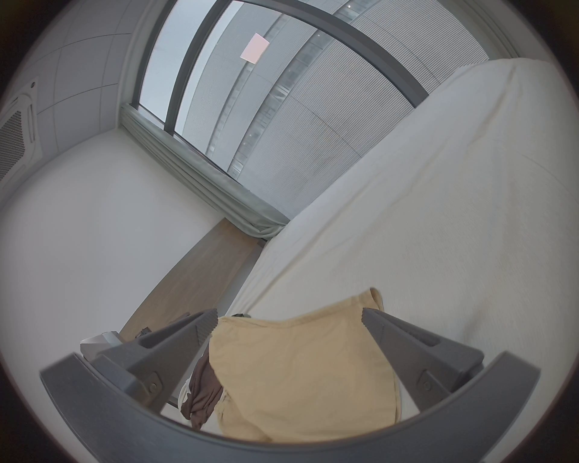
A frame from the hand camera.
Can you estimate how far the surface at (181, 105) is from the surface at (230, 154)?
29.5 inches.
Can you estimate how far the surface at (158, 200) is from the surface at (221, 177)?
25.0 inches.
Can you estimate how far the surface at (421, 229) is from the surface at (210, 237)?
51.7 inches.
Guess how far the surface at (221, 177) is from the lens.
47.3 inches.
